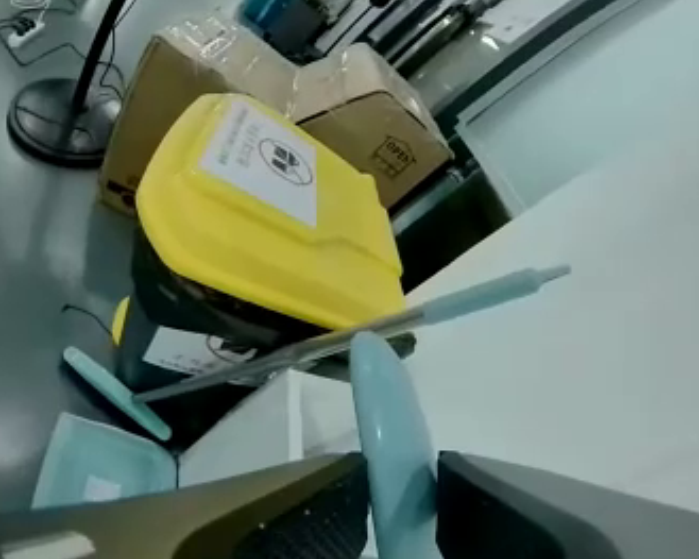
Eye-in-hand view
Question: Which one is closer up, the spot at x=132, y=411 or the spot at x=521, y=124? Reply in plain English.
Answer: Between the spot at x=132, y=411 and the spot at x=521, y=124, the one closer to the camera is the spot at x=132, y=411.

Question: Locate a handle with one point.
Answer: x=391, y=447

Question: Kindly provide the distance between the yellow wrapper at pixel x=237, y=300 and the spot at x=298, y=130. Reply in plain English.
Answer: I can't see the yellow wrapper here.

